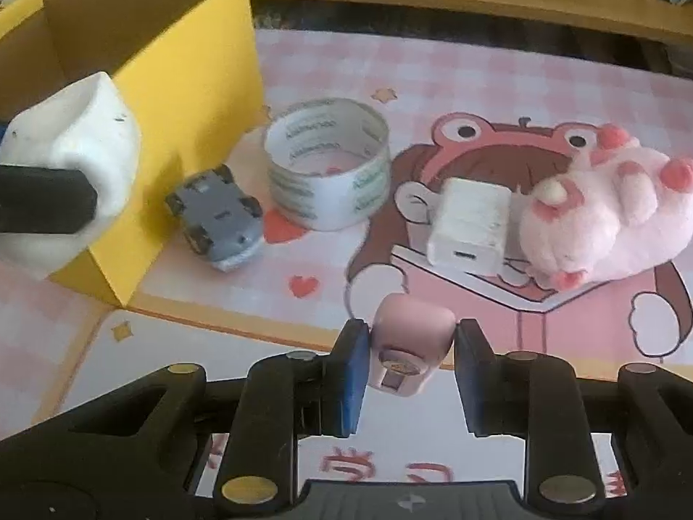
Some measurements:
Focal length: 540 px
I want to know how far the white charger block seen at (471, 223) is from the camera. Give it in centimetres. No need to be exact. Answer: 30 centimetres from the camera.
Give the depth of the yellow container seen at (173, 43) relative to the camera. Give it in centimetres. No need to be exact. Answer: 29 centimetres from the camera.
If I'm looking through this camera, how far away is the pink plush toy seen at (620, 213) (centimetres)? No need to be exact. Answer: The camera is 27 centimetres from the pink plush toy seen at (620, 213).
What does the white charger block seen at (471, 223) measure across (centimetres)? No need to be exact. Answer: Close to 4 centimetres.
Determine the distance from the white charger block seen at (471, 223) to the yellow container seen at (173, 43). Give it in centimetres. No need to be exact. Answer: roughly 21 centimetres
